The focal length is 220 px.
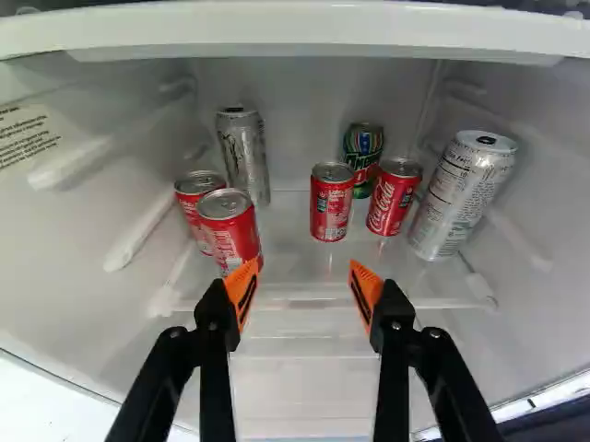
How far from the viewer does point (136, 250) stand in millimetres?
220

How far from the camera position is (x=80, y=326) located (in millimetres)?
167

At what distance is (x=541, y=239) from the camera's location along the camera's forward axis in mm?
201

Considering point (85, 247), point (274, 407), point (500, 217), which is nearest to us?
point (85, 247)

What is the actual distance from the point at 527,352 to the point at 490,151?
0.21 metres

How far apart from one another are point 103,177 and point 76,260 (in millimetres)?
72

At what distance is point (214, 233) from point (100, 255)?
93 millimetres

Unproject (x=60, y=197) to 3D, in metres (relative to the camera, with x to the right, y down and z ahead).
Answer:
(-0.173, -0.024, 0.151)

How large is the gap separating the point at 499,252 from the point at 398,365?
0.769 ft

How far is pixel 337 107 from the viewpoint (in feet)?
1.17

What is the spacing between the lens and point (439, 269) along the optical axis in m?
0.30

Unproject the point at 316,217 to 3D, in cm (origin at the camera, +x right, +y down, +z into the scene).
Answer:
(1.7, -1.8, 30.1)

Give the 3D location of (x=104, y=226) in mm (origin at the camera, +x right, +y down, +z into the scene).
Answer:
(-173, -4, 188)

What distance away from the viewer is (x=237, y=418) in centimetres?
45.4

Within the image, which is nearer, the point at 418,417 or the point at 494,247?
the point at 494,247

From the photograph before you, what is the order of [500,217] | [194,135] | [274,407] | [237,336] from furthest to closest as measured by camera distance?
[274,407], [194,135], [500,217], [237,336]

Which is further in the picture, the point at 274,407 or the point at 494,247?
the point at 274,407

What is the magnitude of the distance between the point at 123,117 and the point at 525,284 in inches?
16.85

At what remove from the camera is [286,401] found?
18.88 inches

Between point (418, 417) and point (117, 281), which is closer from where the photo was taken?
point (117, 281)

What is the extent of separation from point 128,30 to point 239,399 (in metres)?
0.60

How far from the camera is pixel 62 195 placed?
0.15 m

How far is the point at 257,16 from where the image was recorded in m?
0.10
